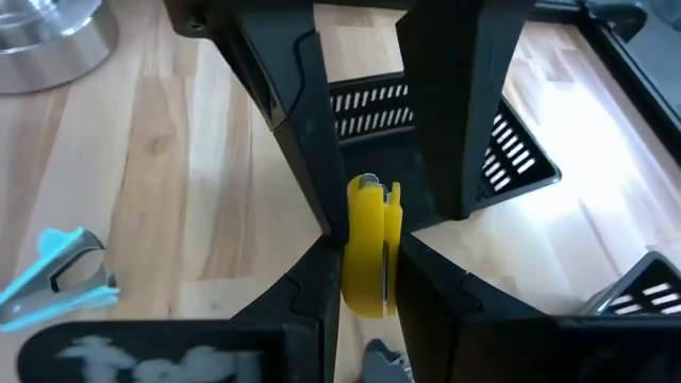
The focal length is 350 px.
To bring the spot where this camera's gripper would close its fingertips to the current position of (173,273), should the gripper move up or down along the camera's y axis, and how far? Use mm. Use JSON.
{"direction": "down", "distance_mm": 31}

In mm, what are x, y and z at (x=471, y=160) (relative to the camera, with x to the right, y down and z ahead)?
(37, -9, 96)

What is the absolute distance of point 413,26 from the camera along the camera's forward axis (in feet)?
0.38

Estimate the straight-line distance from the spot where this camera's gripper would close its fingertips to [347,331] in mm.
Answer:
117

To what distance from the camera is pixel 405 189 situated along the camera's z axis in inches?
10.29

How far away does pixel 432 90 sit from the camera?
10.7 cm

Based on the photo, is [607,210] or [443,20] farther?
[607,210]

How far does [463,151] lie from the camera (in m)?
0.10

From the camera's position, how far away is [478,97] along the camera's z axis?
3.61 inches

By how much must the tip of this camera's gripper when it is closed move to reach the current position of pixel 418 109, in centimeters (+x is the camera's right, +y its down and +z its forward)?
(1.6, -4.6, 0.5)

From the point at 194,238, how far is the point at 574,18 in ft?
1.65

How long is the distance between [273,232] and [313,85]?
6.38 inches

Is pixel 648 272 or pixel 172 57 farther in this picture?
pixel 172 57

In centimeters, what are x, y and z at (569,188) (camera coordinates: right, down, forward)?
(19.9, -0.2, 29.5)

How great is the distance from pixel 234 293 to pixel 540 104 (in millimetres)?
333

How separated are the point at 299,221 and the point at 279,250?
24mm

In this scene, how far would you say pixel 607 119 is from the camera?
353 millimetres

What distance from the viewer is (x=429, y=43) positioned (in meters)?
0.11

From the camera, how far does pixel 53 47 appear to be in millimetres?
237

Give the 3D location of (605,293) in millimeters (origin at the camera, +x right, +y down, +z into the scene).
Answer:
(150, 57, 192)

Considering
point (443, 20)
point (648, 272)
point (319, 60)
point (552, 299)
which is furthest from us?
point (552, 299)

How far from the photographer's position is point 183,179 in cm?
23.5

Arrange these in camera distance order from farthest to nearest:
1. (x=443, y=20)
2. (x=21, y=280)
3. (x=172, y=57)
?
(x=172, y=57) > (x=21, y=280) > (x=443, y=20)

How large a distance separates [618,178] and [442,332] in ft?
1.11

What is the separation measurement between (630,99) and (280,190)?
0.40 m

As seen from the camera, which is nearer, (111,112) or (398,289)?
(398,289)

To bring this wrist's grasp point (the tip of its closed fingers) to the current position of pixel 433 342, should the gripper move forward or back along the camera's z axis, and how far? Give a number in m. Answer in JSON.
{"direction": "back", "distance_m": 0.031}
